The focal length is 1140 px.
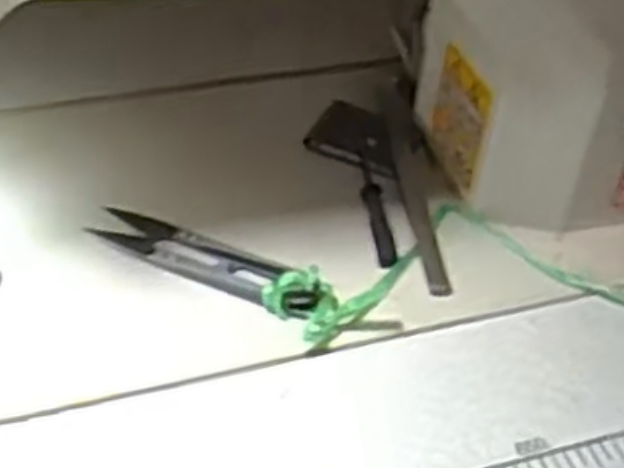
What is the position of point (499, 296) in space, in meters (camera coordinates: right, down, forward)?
(0.075, 0.025, 0.453)

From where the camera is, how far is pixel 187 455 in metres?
0.389

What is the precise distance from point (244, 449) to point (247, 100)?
0.640 ft

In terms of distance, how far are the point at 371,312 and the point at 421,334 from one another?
2.2 centimetres

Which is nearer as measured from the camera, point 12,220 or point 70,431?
point 70,431

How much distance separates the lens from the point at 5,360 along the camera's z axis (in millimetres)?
411

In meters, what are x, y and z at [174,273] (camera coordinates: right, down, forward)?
(-0.053, 0.015, 0.446)

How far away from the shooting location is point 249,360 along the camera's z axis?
41.8 centimetres

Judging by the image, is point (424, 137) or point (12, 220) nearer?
point (12, 220)

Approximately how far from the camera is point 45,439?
39.2 centimetres

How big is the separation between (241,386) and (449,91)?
0.163 metres

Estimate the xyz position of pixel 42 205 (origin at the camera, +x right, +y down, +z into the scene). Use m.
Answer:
(-0.110, -0.012, 0.469)

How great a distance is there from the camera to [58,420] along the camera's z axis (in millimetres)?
397

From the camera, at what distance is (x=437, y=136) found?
504mm

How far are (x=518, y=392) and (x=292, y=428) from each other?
84 millimetres

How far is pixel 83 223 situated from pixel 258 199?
0.248 ft

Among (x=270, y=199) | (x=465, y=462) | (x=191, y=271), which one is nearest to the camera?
(x=465, y=462)

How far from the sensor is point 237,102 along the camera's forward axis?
1.738 ft

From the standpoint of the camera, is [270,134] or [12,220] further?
[270,134]

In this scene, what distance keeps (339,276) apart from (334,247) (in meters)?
0.017

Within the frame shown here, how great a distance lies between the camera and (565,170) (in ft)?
1.515

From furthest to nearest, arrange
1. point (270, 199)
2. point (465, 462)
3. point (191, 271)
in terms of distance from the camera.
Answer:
point (270, 199) > point (191, 271) > point (465, 462)

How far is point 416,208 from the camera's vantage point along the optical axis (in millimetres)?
486
